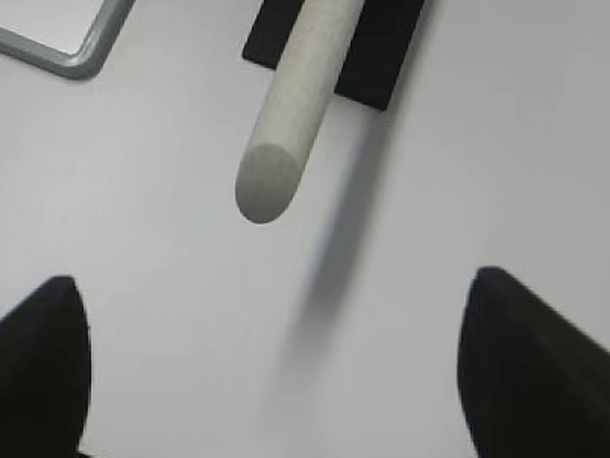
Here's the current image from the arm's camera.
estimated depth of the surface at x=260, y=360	33.7 cm
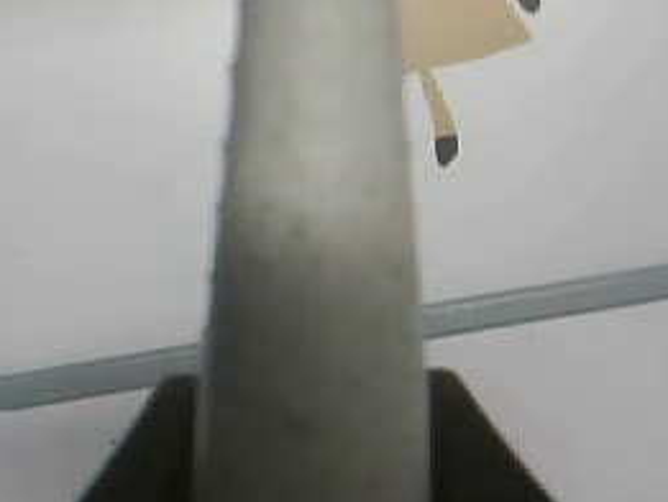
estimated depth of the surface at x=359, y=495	8.9 cm
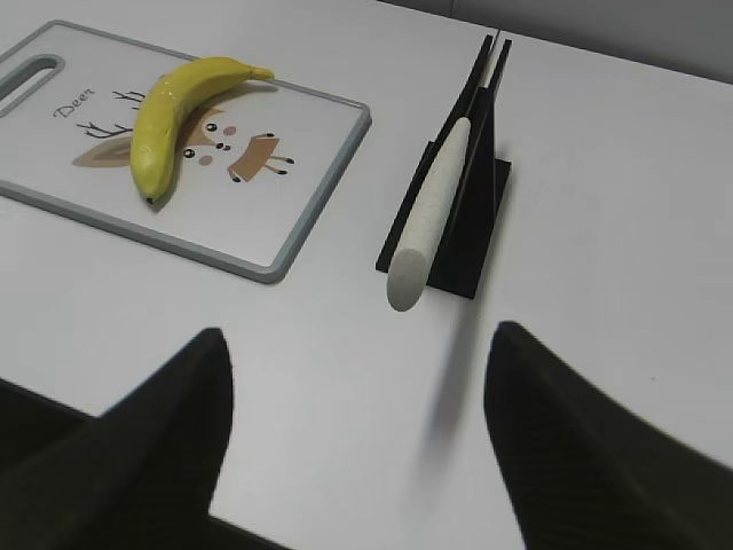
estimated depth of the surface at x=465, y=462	34.0 cm
